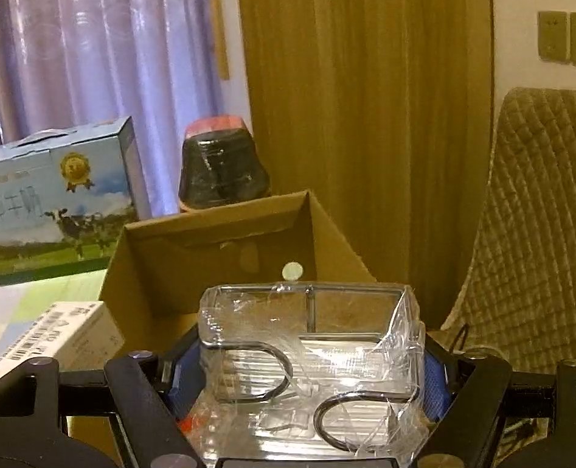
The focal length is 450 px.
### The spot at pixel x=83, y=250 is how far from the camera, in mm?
634

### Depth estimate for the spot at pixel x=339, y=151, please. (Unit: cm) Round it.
83

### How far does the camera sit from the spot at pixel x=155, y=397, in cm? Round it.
8

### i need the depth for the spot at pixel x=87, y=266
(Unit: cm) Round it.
64

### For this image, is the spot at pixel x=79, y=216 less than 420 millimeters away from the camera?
no

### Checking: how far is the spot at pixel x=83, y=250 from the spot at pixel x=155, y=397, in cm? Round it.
62

